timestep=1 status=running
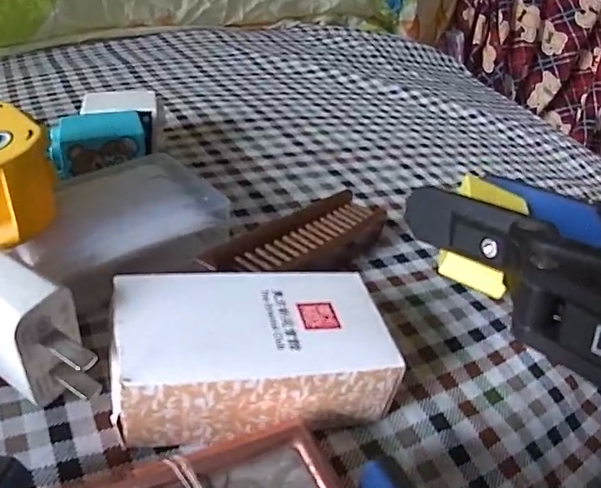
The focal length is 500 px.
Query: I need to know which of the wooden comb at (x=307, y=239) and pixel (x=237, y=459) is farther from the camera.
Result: The wooden comb at (x=307, y=239)
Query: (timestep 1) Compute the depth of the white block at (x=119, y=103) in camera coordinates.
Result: 0.235 m
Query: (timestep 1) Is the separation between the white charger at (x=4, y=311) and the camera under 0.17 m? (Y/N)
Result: Y
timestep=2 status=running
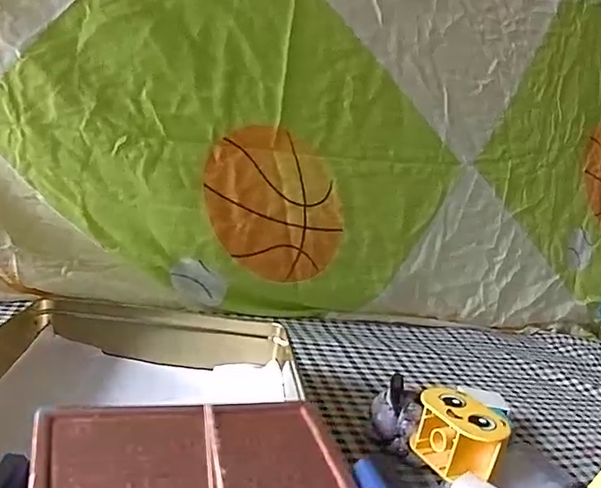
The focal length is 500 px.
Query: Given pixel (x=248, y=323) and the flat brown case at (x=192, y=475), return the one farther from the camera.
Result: Pixel (x=248, y=323)
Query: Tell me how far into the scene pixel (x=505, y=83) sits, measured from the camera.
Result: 0.592 m
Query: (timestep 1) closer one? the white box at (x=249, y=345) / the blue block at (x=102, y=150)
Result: The white box
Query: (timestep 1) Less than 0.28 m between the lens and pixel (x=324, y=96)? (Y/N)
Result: N
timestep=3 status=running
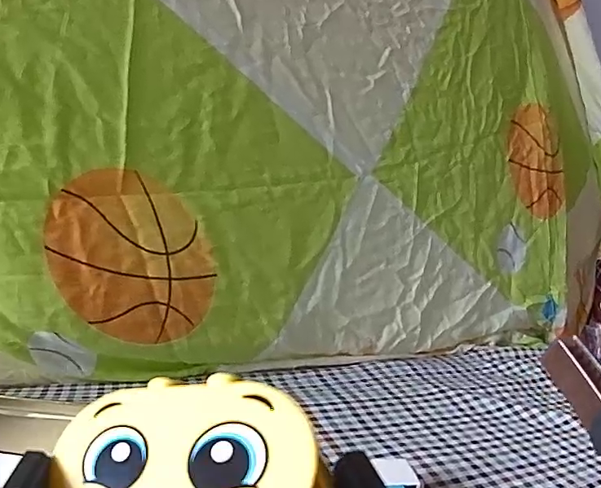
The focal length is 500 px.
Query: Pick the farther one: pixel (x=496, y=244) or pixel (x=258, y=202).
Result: Pixel (x=496, y=244)
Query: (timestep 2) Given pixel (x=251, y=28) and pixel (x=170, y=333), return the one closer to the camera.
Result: Pixel (x=170, y=333)
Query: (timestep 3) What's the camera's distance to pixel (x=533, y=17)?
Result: 0.649 m
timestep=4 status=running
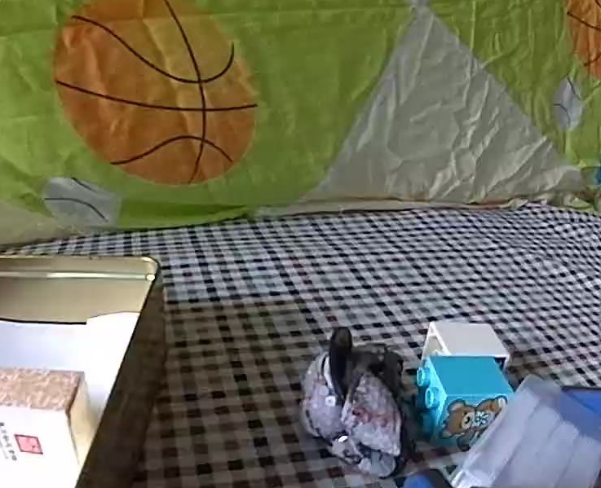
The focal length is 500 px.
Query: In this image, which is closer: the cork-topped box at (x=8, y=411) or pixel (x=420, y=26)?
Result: The cork-topped box at (x=8, y=411)
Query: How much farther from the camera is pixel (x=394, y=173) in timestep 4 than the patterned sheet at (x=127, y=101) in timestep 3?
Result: 0.080 m
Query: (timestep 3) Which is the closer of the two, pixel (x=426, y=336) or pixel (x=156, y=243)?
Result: Pixel (x=156, y=243)
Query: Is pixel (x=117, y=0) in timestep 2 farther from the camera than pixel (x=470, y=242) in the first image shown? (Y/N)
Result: Y
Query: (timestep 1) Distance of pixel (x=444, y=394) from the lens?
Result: 0.158 m
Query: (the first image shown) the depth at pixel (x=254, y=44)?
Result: 0.476 m
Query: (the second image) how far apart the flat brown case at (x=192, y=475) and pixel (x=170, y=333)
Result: 0.295 m
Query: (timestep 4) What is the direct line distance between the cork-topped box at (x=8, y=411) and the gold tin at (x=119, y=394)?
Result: 0.043 m
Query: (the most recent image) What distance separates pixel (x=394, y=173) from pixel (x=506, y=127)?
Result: 0.158 m
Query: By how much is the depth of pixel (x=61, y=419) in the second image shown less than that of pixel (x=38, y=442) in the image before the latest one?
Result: 0.187 m
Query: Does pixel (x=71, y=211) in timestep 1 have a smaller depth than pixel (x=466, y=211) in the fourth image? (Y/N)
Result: Y
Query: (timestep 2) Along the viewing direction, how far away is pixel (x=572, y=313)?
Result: 0.689 m
